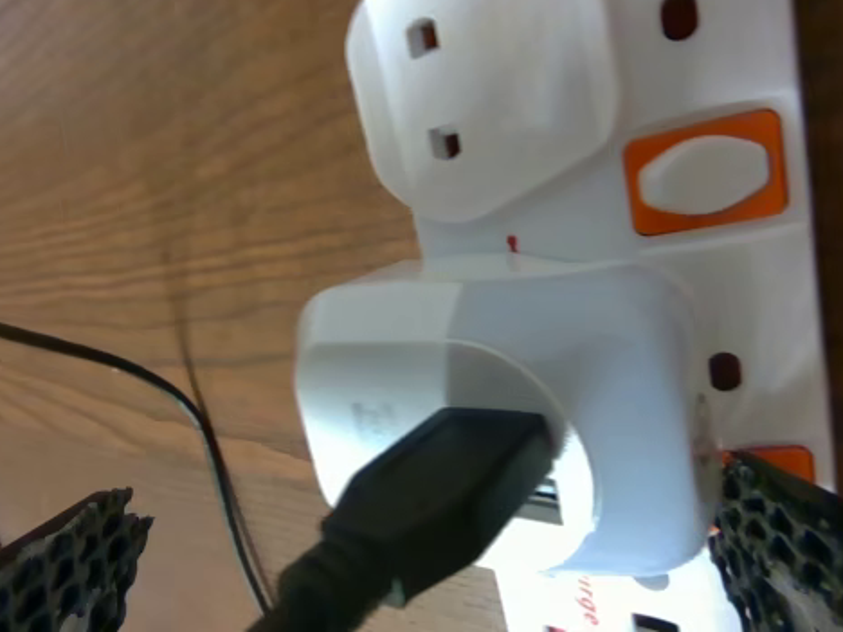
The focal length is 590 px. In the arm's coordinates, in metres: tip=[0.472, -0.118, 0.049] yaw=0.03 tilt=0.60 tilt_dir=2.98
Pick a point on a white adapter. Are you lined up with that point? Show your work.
White adapter: at (579, 108)
Spot straight below the gripper: (536, 386)
Offset right in the picture ≈ 0.014 m
Offset up in the picture ≈ 0.064 m
Picture right, in the arm's axes = (cos(yaw), sin(yaw)) = (cos(0.03), sin(0.03)) = (1.000, 0.030)
Picture up, in the arm's axes = (-sin(yaw), cos(yaw)) = (-0.030, 1.000)
Move = offset right · picture right + offset up · picture up = 0.014 · (1.000, 0.030) + 0.064 · (-0.030, 1.000) = (0.012, 0.064) m
Goal = tip + move = (0.472, -0.118) + (0.012, 0.064) = (0.484, -0.054) m
Length of the move = √(0.012² + 0.064²) = 0.065 m
Lined up (within 0.02 m)? 0.065 ≥ 0.02, so no
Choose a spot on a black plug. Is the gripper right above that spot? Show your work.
Black plug: at (435, 496)
Spot straight below the gripper: (536, 386)
Offset right in the picture ≈ 0.019 m (as if seen from straight overhead; perspective puts the point's pixel left of the landing spot)
Offset up in the picture ≈ 0.025 m (as if seen from straight overhead; perspective puts the point's pixel below the landing spot)
Picture right, in the arm's axes = (cos(yaw), sin(yaw)) = (cos(0.03), sin(0.03)) = (1.000, 0.030)
Picture up, in the arm's axes = (-sin(yaw), cos(yaw)) = (-0.030, 1.000)
Move = offset right · picture right + offset up · picture up = 0.019 · (1.000, 0.030) + 0.025 · (-0.030, 1.000) = (0.018, 0.026) m
Goal = tip + move = (0.472, -0.118) + (0.018, 0.026) = (0.490, -0.092) m
Length of the move = √(0.018² + 0.026²) = 0.032 m
Lined up (within 0.02 m)? 0.032 ≥ 0.02, so no
